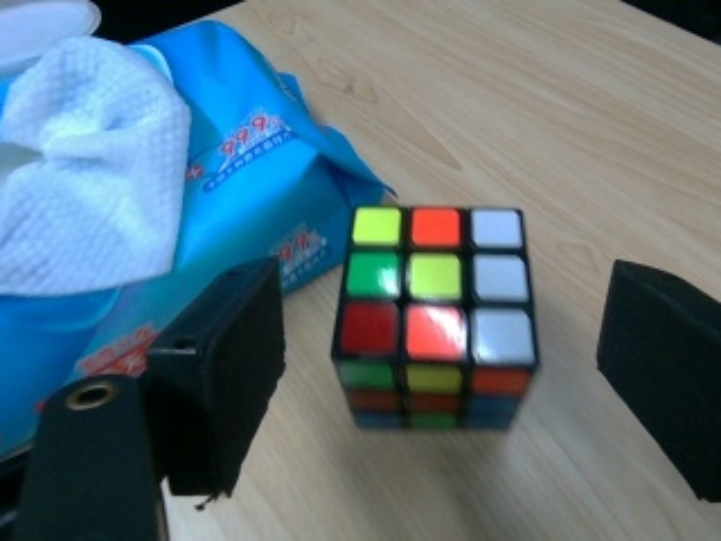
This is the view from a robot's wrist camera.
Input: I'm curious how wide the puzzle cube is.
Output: 5.4 cm.
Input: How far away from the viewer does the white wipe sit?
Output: 15.9 cm.
